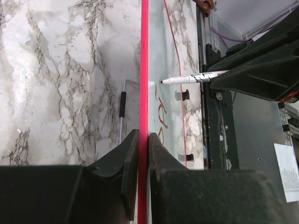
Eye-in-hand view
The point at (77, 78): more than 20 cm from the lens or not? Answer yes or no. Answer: Yes
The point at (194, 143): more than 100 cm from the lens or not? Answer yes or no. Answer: No
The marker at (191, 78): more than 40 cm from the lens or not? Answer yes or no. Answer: No
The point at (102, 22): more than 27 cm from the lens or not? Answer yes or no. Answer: Yes
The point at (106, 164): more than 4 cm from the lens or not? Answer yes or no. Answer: Yes
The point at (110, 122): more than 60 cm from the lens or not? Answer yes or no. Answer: No
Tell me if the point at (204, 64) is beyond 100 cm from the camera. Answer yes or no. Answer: No
